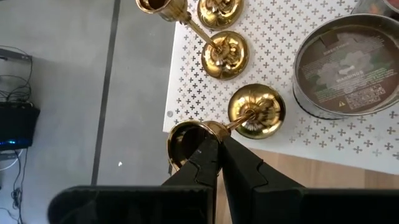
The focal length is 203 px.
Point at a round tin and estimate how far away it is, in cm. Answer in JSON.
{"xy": [347, 65], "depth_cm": 15.8}
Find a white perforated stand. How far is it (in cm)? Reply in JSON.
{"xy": [287, 134], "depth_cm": 23.8}
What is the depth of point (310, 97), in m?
0.166
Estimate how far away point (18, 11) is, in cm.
244.0
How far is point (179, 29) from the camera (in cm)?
30.8
